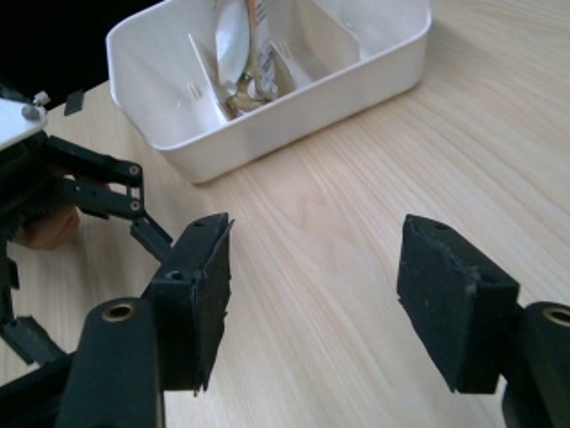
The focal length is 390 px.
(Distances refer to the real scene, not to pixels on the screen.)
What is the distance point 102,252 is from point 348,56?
246mm

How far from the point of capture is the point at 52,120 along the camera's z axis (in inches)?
18.14

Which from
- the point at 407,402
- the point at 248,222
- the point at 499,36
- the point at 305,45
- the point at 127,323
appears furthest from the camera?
the point at 305,45

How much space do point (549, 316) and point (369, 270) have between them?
0.166 m

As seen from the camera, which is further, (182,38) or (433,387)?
(182,38)

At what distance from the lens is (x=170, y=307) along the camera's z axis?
70 mm

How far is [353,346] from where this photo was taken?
0.208m

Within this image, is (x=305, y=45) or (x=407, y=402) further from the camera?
(x=305, y=45)

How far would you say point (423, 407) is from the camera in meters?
0.183

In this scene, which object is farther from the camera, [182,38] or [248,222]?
[182,38]

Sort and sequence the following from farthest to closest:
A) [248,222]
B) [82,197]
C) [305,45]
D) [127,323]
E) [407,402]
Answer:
[305,45]
[248,222]
[82,197]
[407,402]
[127,323]

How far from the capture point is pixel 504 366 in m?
0.072

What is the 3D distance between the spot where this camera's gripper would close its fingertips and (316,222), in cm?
15.2

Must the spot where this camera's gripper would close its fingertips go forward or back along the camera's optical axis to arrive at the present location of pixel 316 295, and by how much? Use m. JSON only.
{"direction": "forward", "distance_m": 0.119}

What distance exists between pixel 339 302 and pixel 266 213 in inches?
3.49

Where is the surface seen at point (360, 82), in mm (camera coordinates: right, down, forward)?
(56, -97, 287)

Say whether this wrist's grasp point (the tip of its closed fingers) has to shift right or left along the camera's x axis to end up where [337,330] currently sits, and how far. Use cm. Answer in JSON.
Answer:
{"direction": "right", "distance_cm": 2.3}

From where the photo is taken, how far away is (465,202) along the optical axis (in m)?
0.242

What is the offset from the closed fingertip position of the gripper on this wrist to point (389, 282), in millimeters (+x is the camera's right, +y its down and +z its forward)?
(53, 33, 112)

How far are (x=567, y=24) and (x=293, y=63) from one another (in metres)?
0.231

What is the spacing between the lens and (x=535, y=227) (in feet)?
0.722

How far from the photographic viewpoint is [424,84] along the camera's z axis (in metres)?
0.319

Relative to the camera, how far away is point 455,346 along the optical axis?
0.076m

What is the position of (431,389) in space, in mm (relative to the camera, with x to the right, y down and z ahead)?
(70, 84, 187)

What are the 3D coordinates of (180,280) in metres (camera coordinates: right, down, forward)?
(-0.019, 0.012, 0.070)

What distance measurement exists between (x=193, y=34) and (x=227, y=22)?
4.5 centimetres

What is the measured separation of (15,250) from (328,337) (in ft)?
0.949
